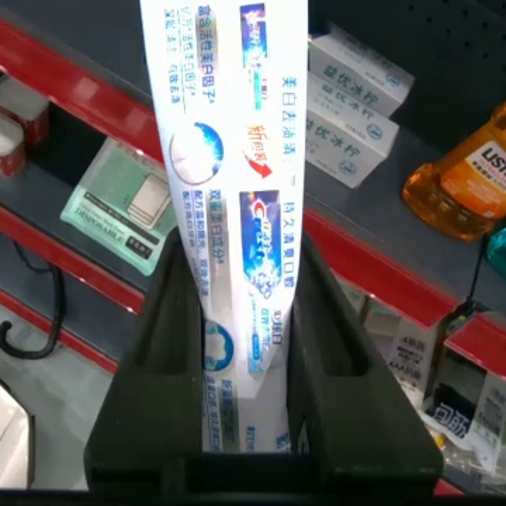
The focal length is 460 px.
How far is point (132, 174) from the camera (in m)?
0.730
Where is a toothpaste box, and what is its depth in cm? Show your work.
Pixel: (350, 134)
Endpoints: (316, 166), (358, 99)
Span in pixels = √((358 − 316)² + (166 − 99)²) = 79 px
True span ≈ 6.1 cm
Depth = focal length × true span / span in pixels = 460 × 6.1 / 79 = 35.5 cm
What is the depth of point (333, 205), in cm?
37.6
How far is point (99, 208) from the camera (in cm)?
74.3
